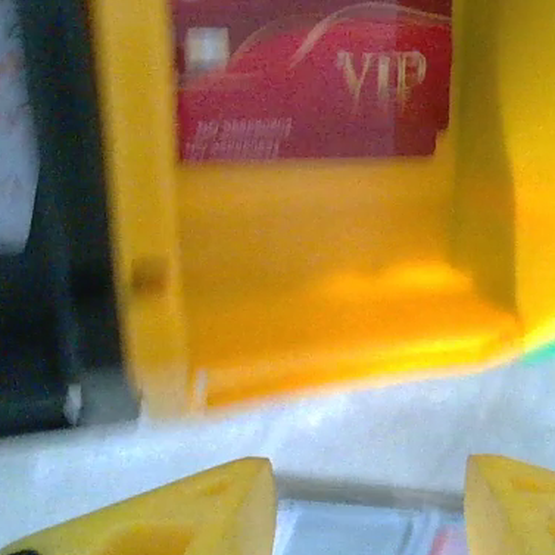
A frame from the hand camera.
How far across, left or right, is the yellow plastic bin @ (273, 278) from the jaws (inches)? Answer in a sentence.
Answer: For the fingers to line up with the yellow plastic bin @ (273, 278), the hand should shift 1.2 in to the left.
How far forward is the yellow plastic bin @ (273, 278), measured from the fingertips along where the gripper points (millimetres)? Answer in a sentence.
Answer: The yellow plastic bin @ (273, 278) lies ahead of the gripper tips, along the gripper axis, by 101 mm.
